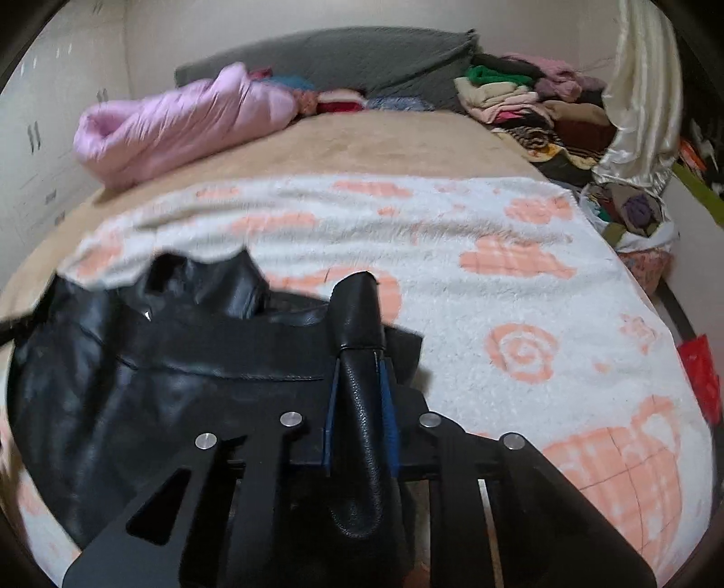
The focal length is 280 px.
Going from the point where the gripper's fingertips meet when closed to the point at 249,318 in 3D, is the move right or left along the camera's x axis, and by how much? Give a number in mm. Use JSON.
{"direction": "left", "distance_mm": 82}

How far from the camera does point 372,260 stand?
277 millimetres

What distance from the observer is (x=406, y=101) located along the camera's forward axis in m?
1.309

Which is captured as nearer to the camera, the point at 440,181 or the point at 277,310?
the point at 277,310

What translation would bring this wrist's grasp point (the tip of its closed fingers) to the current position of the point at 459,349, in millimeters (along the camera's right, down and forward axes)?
(73, 2, 67)

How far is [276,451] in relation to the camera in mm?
61

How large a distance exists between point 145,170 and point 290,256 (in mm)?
859

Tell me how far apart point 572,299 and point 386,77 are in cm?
170.5

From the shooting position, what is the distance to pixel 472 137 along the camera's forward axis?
77.1cm

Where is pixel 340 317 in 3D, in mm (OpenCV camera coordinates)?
(-9, 9, 132)

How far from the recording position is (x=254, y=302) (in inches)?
8.46

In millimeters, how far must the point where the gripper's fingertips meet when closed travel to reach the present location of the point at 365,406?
38

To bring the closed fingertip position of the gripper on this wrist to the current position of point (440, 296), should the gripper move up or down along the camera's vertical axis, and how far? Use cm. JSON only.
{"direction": "up", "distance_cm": 3.8}

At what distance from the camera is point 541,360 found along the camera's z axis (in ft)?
0.592

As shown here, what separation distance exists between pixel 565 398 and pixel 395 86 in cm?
177.8

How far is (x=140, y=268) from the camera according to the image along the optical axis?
294 millimetres

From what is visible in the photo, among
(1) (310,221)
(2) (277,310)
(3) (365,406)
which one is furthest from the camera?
(1) (310,221)

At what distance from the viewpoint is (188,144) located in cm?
67.9

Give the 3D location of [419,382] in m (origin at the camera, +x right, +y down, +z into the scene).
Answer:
(0.040, 0.058, 0.180)

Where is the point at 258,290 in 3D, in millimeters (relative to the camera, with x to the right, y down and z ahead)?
(-86, -6, 224)

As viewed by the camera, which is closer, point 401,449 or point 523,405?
point 401,449

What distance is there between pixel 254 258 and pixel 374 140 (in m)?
0.595

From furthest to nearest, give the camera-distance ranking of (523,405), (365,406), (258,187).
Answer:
(258,187), (523,405), (365,406)

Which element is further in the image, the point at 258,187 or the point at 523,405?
the point at 258,187

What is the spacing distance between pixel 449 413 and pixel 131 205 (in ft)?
2.755

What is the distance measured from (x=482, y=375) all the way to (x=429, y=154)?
57.4 cm

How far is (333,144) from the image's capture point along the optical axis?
26.58 inches
